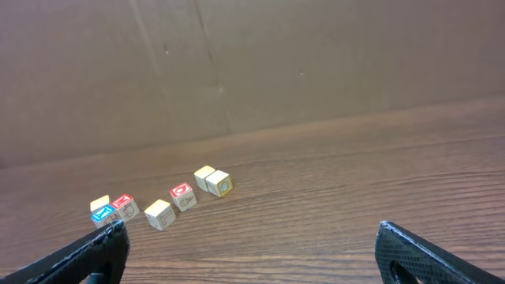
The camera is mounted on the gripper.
I'm curious, is the pale block located at <160, 213> wider than 2.9 inches? Return a boolean.
false
which way must the pale block located at <160, 213> travel sideways to end up centred in the photo?
right
To get the red-edged block located at <125, 205> to the horizontal middle of the wrist-camera image, which way does it need to be moved sideways?
right
